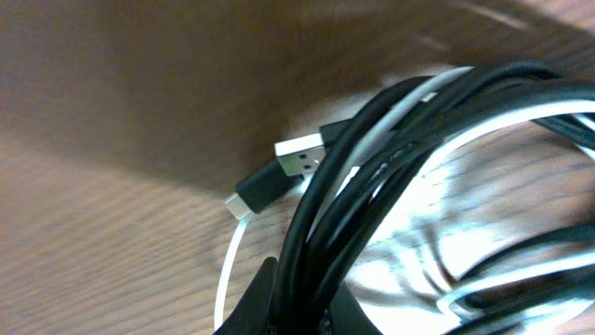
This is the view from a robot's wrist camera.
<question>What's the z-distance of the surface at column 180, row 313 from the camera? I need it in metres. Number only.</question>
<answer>0.135</answer>
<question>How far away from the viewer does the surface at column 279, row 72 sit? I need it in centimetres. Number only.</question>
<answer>8.8</answer>
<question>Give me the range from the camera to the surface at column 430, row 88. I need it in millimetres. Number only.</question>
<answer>81</answer>
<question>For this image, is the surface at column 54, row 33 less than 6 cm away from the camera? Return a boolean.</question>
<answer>False</answer>
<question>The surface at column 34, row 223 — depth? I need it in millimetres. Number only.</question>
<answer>112</answer>
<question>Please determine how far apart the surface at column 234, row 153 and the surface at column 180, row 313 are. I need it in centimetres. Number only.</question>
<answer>8.5</answer>
